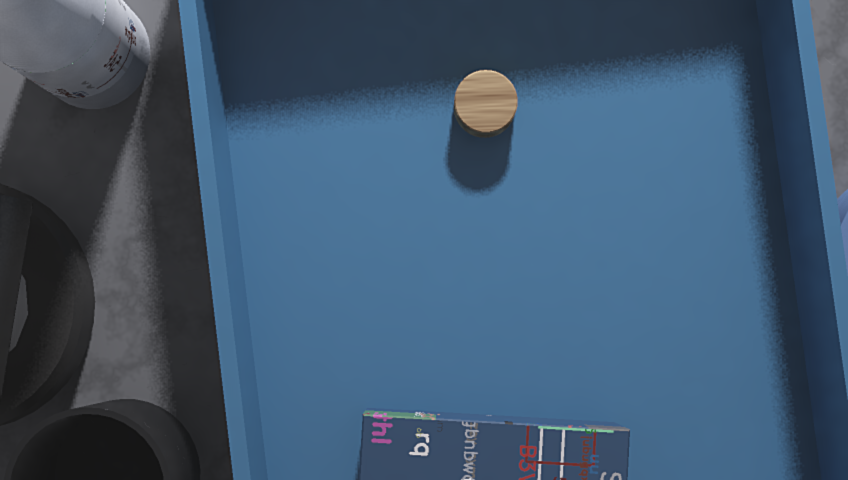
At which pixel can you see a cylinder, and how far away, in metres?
(485, 103), 0.788 metres

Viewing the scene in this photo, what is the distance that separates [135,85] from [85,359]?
14.5 centimetres

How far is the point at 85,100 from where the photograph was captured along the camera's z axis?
0.78 m

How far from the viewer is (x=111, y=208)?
809mm

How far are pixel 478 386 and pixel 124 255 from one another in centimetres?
19.7

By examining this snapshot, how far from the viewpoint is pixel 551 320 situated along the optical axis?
2.631 feet

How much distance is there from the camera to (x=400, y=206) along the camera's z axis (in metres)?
0.81

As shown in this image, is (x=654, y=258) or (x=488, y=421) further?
(x=654, y=258)

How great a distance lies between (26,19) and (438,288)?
0.863ft

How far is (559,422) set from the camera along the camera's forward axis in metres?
0.76

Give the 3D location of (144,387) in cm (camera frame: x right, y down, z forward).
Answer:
(-14.5, 7.7, 80.3)

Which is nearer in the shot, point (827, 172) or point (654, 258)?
point (827, 172)

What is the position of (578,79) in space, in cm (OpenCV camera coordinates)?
(8.1, -8.4, 81.0)

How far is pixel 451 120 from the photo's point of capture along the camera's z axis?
0.81m

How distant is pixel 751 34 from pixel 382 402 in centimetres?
27.3

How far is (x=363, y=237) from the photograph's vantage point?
2.640ft

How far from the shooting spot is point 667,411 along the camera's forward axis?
2.622ft
